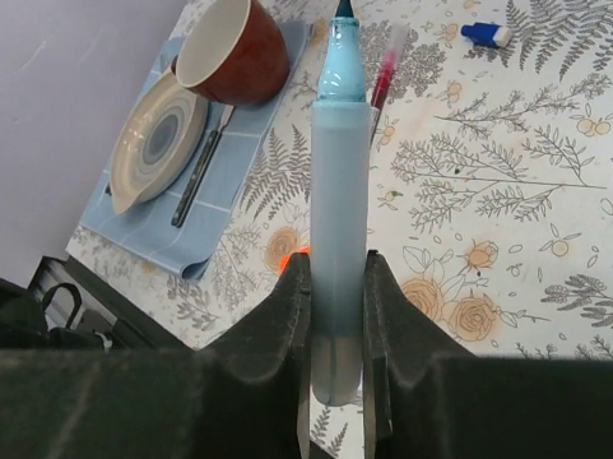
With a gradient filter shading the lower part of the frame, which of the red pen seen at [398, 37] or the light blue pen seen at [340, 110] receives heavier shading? the light blue pen
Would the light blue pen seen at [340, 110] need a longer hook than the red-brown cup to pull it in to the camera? no
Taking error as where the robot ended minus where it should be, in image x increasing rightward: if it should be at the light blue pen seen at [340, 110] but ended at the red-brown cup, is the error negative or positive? negative
